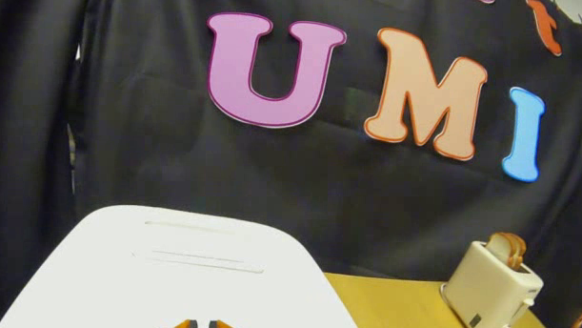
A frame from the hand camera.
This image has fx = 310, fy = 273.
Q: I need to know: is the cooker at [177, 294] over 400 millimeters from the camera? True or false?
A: False.
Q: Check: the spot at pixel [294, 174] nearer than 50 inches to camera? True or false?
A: True.
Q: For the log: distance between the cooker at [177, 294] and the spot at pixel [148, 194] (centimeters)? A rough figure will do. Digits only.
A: 52
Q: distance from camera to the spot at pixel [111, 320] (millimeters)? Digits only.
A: 122
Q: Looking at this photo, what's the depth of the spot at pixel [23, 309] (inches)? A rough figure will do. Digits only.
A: 4
